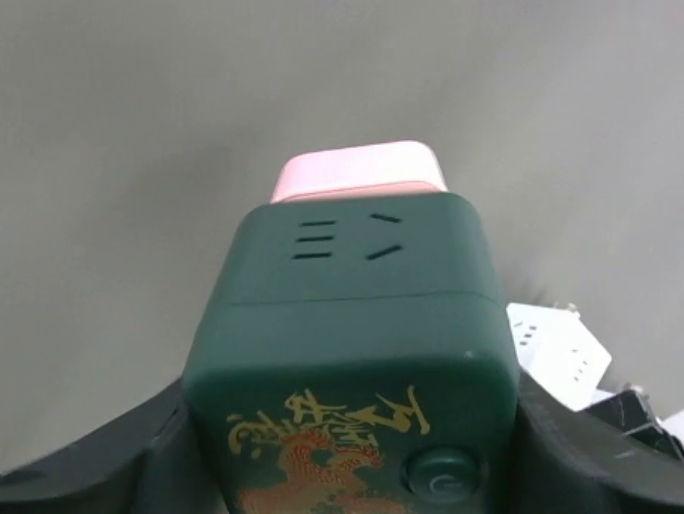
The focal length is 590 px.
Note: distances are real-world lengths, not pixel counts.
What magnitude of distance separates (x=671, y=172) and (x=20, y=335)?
514mm

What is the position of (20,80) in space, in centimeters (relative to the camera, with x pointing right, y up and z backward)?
(-15.3, 8.4, -28.8)

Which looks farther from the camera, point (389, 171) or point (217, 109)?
point (217, 109)

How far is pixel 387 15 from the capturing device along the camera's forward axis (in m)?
0.377

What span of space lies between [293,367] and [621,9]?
49.6 cm

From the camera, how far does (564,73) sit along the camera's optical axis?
44.9 centimetres

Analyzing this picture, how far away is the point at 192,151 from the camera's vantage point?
325 mm

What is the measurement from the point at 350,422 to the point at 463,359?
0.023 m

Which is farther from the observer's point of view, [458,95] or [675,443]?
[458,95]

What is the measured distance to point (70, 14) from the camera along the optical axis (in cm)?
29.6

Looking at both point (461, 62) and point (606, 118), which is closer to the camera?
point (461, 62)

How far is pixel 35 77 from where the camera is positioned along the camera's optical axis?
0.291 meters

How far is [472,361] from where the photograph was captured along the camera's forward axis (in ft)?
0.312

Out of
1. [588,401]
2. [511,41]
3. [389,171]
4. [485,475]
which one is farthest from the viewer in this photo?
[511,41]

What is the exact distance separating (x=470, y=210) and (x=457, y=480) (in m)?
0.061

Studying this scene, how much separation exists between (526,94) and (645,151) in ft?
0.464

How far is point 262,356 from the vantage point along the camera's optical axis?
0.099 meters

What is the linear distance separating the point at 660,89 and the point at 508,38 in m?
0.174

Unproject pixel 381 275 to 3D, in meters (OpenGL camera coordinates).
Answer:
(0.008, -0.004, -0.114)

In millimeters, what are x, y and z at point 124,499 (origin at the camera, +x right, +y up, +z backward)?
(-28, -32, -75)

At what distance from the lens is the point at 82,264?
301 millimetres

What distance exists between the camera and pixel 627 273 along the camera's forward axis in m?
0.491

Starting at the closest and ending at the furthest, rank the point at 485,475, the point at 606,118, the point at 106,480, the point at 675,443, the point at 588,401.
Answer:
the point at 106,480
the point at 485,475
the point at 675,443
the point at 588,401
the point at 606,118
